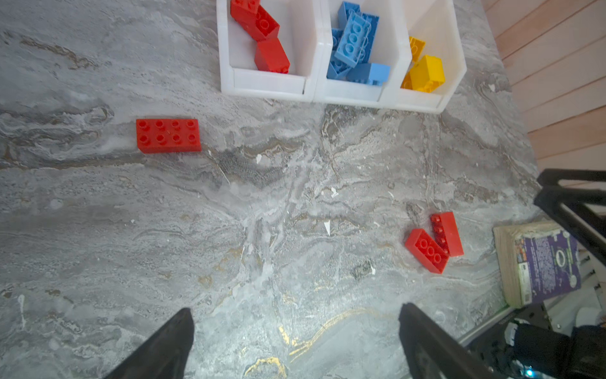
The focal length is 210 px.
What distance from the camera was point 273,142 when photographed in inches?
11.98

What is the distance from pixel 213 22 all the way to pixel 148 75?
0.116 meters

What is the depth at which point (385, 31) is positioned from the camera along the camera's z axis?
0.323 metres

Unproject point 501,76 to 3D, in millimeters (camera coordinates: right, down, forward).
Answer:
(455, -243, 518)

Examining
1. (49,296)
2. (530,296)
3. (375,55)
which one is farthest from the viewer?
(530,296)

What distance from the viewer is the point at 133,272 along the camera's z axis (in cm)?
22.6

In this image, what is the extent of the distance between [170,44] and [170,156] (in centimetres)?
14.3

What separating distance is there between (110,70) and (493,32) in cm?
83.3

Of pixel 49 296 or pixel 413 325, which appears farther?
pixel 49 296

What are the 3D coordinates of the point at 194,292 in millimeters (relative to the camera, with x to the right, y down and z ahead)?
(-125, 111, 241)

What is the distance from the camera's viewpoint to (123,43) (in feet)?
0.863

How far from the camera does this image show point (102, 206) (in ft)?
0.746

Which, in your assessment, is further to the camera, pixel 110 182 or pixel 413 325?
pixel 110 182

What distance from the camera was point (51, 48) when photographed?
0.780 ft

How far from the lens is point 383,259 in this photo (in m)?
0.330

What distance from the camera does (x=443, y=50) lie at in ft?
1.210

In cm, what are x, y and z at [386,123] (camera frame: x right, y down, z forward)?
(14.2, -10.5, 37.8)

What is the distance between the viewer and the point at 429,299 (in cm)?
34.6

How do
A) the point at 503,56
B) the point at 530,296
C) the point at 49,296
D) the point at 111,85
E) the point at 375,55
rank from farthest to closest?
the point at 503,56
the point at 530,296
the point at 375,55
the point at 111,85
the point at 49,296

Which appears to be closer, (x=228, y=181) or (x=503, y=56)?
(x=228, y=181)

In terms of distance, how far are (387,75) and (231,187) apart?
0.261m

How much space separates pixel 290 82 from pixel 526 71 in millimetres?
632

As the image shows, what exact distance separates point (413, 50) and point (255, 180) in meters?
0.365
